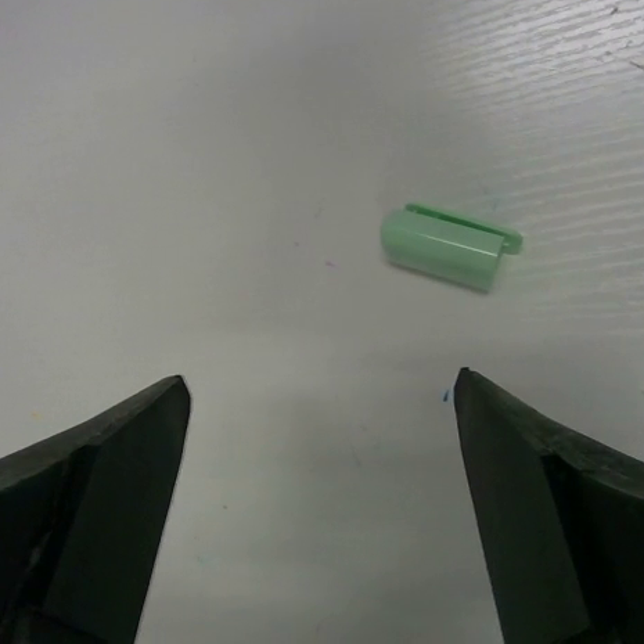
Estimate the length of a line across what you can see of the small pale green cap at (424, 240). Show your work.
Physical size ≈ 4.2 cm
Endpoints: (380, 228), (500, 262)
Size in the image = √((500 - 380)² + (262 - 228)²) = 125 px
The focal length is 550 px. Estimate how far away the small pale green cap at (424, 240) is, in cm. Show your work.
Depth = focal length × physical size / size in the image = 550 × 4.2 / 125 = 18.5 cm
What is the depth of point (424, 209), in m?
0.196
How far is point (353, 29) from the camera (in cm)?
19.5
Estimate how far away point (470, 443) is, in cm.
13.6
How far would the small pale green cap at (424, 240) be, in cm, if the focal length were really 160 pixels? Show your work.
Depth = focal length × physical size / size in the image = 160 × 4.2 / 125 = 5.4 cm
